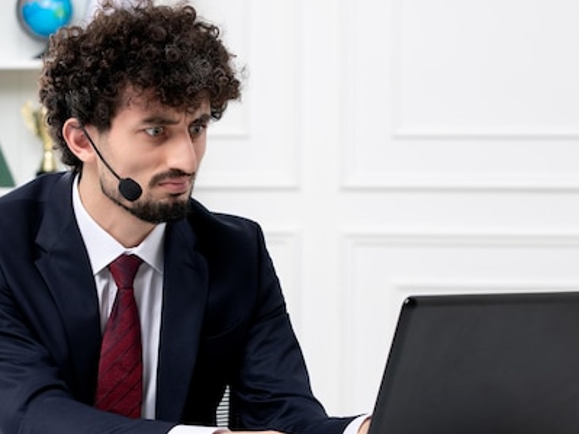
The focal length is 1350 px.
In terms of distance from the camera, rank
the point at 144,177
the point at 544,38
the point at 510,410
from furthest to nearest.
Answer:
the point at 544,38
the point at 144,177
the point at 510,410

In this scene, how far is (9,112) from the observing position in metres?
4.36

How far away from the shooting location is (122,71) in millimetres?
2071

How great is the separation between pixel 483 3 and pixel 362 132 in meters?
0.54

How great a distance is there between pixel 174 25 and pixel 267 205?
211 centimetres

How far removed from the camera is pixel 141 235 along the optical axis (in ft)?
6.95

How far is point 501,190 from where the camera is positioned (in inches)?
165

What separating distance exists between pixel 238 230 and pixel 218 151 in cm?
206

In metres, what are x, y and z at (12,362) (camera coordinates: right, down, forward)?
(-0.39, 0.21, 1.91)

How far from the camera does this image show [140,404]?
2045 mm

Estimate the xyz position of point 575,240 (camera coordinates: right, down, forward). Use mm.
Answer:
(873, 71, 4172)

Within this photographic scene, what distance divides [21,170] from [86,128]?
7.49ft

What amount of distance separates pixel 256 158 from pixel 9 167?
31.9 inches

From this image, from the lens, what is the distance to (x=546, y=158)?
4.18 metres

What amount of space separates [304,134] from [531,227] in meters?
0.76

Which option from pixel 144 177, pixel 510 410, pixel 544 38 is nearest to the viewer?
pixel 510 410

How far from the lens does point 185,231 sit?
7.04 feet

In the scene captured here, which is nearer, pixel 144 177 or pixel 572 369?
pixel 572 369

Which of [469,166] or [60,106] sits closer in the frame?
[60,106]

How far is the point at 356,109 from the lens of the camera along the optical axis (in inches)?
166

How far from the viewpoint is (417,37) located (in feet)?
13.8

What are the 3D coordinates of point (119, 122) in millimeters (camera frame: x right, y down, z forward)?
(-261, -145, 2067)

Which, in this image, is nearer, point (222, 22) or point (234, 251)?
point (234, 251)
